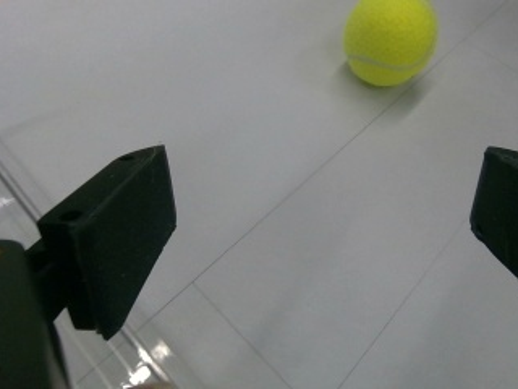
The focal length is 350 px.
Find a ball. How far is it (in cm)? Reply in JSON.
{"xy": [390, 42], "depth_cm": 22.8}
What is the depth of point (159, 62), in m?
0.268
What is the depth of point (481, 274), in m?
0.206
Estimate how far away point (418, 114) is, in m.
0.266
